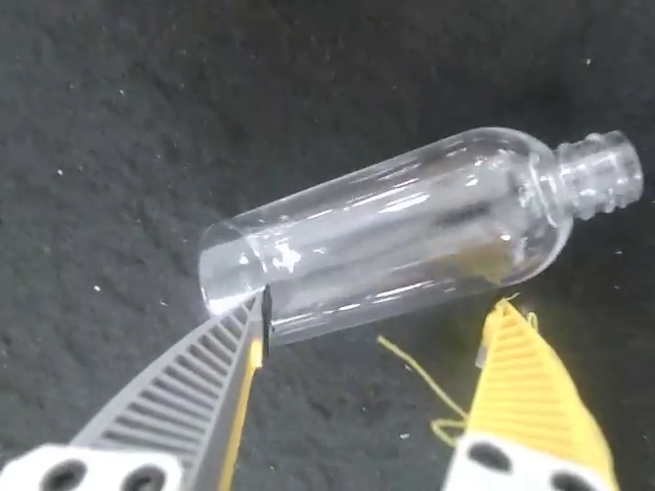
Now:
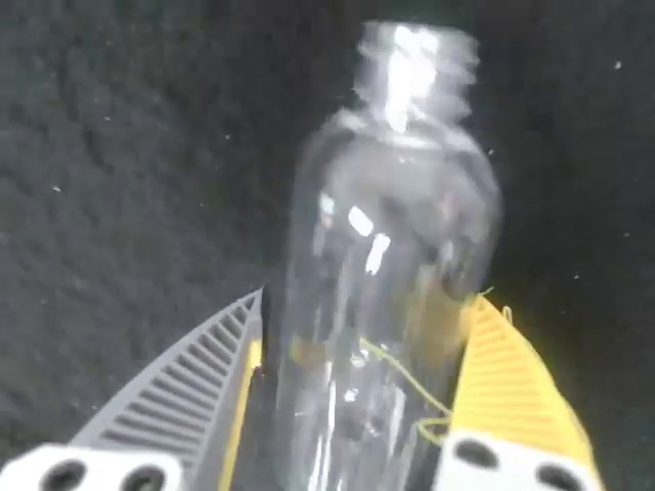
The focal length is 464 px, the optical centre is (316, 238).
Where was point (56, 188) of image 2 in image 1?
[161, 301]
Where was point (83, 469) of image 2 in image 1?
on the gripper
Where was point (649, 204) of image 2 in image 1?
out of view
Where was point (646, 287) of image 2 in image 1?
out of view
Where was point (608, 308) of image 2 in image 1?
out of view
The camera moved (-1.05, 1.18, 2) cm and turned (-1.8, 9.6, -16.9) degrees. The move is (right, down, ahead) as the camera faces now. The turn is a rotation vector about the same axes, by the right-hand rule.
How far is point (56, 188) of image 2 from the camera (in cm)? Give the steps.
Match in image 1: (161, 301)
Lens distortion: small
Without the rotation = (161, 301) rotated by (1.8, -9.6, 16.9) degrees = (59, 227)
Parallax in y = 227 - 188 = 39 px
Pixels from centre = 227 - 238 = -11 px
Depth = (focal length * move down - pixels from centre * move ahead) / parallax = (464 * 1.18 - (-11) * 2) / 39 = (547.52 - (-22)) / 39 = 569.52 / 39 = 14.6 cm
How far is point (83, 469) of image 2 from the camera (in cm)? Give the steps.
Match in image 1: it moves with the camera, so can't triangulate
Depth ~ 7.1 cm
